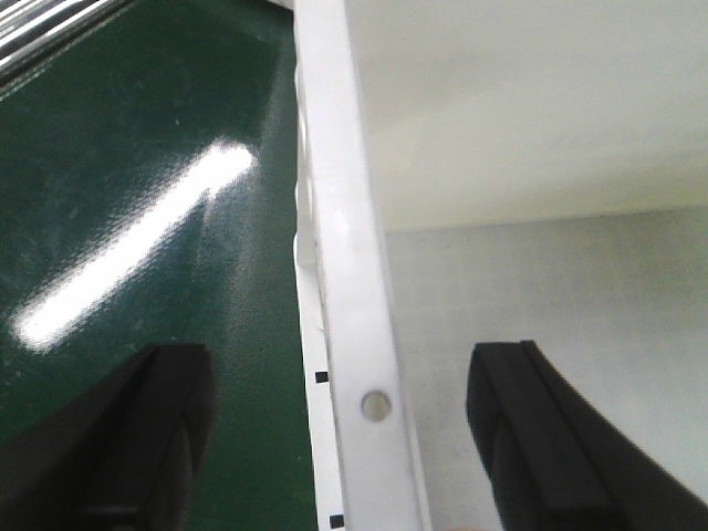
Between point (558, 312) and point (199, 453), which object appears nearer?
point (199, 453)

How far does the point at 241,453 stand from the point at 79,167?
230mm

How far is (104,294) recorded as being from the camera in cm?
36.0

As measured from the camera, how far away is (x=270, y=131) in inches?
16.76

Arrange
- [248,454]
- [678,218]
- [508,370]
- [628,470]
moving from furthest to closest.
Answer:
[678,218] > [248,454] > [508,370] > [628,470]

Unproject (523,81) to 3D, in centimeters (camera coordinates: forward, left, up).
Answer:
(20.0, -6.7, 5.8)

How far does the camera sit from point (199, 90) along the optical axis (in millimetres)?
431

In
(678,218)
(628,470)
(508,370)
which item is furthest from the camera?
(678,218)

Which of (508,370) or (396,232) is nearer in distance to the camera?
(508,370)

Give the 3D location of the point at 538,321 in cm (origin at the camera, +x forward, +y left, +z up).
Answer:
(34.6, -12.6, -5.1)

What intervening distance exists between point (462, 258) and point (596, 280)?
0.094 m

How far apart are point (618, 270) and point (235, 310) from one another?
263 millimetres

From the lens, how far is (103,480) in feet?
0.250

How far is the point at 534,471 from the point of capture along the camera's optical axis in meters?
0.076

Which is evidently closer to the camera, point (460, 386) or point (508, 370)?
point (508, 370)

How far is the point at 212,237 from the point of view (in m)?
0.384

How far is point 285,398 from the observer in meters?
0.339

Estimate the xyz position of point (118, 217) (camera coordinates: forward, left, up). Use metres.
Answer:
(0.384, 0.153, 0.016)

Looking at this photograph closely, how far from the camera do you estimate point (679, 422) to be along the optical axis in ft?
1.115

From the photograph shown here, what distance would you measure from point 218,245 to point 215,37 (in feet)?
0.605

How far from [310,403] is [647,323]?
0.228 m

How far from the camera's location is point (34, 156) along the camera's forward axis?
39.3 centimetres

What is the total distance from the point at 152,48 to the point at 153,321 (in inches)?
8.81
